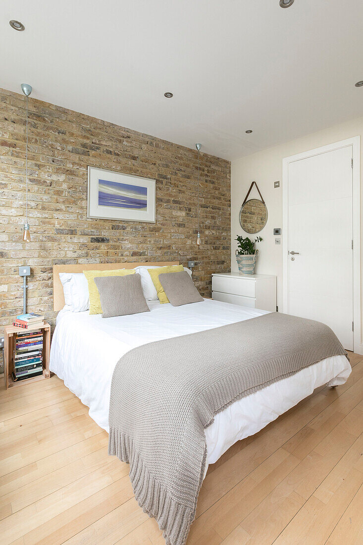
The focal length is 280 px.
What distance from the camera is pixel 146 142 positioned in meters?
3.45

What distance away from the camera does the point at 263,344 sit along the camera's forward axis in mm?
1649

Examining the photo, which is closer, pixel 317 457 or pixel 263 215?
pixel 317 457

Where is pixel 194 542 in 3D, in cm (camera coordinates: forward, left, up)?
(111, -5, -108)

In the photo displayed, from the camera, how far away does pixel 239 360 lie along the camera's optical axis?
4.78 feet

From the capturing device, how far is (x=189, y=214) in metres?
3.96

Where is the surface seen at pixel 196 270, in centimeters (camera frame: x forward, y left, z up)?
(409, -23, 3)

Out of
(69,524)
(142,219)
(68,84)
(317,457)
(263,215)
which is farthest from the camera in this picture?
(263,215)

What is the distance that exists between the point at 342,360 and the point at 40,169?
10.2 ft

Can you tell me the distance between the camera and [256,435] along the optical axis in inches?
68.8

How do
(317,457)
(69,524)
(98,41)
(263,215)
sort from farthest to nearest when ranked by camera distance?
(263,215)
(98,41)
(317,457)
(69,524)

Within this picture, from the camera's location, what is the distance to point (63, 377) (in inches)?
91.0

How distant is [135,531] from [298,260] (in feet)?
10.7

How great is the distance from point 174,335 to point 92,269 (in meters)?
1.50

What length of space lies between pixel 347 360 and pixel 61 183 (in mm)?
3023

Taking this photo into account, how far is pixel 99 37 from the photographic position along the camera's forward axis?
74.9 inches

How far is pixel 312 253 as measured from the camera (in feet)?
11.4

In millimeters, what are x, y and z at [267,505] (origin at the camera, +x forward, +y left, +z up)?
(1267, -397, -1070)

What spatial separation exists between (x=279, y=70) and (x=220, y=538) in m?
3.01

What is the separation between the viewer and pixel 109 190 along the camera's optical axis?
123 inches

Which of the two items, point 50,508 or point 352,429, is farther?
point 352,429

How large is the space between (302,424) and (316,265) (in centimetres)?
213

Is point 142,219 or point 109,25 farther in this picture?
point 142,219
